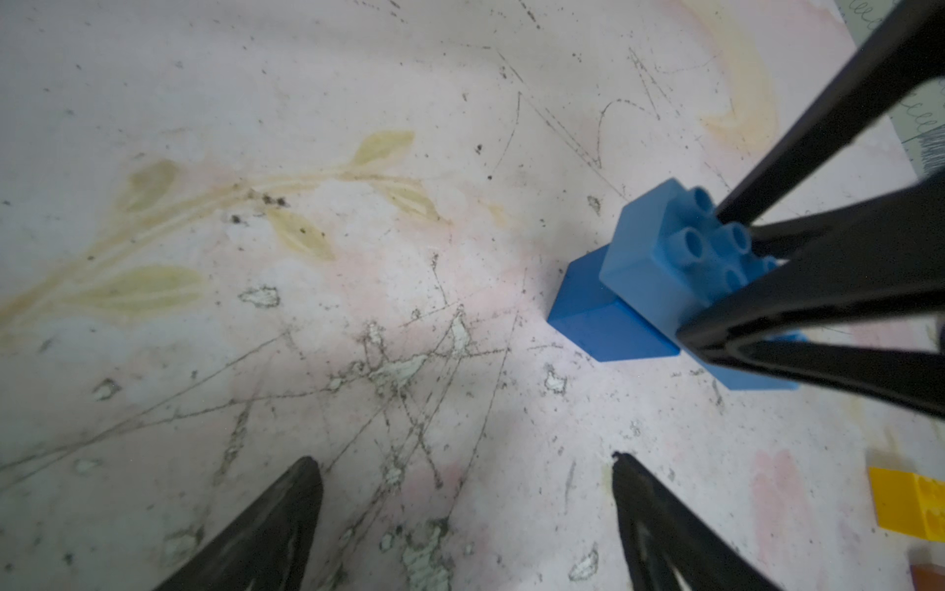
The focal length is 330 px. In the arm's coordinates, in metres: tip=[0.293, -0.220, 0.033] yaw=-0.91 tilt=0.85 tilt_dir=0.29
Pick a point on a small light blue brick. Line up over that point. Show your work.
Small light blue brick: at (677, 259)
Where the gripper would land: (444, 463)
Offset right in the picture ≈ 0.045 m
Offset up in the picture ≈ 0.053 m
Picture right, in the arm's axes = (cos(yaw), sin(yaw)) = (cos(-0.91), sin(-0.91)) = (0.614, -0.790)
Picture up, in the arm's axes = (-sin(yaw), cos(yaw)) = (0.790, 0.614)
Move = offset right · picture right + offset up · picture up = 0.045 · (0.614, -0.790) + 0.053 · (0.790, 0.614) = (0.069, -0.003) m
Target = tip + move = (0.293, -0.220) + (0.069, -0.003) = (0.362, -0.223) m
Length of the move = √(0.069² + (-0.003)²) = 0.069 m
Already lined up (within 0.02 m)? 0.069 ≥ 0.02, so no
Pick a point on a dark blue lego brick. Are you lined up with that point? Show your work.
Dark blue lego brick: at (588, 316)
Where the gripper would land: (444, 463)
Offset right in the picture ≈ 0.048 m
Offset up in the picture ≈ 0.047 m
Picture right, in the arm's axes = (cos(yaw), sin(yaw)) = (cos(-0.91), sin(-0.91)) = (0.614, -0.790)
Picture up, in the arm's axes = (-sin(yaw), cos(yaw)) = (0.790, 0.614)
Move = offset right · picture right + offset up · picture up = 0.048 · (0.614, -0.790) + 0.047 · (0.790, 0.614) = (0.067, -0.009) m
Target = tip + move = (0.293, -0.220) + (0.067, -0.009) = (0.360, -0.229) m
Length of the move = √(0.067² + (-0.009)²) = 0.068 m
Lined up (within 0.02 m)? 0.068 ≥ 0.02, so no
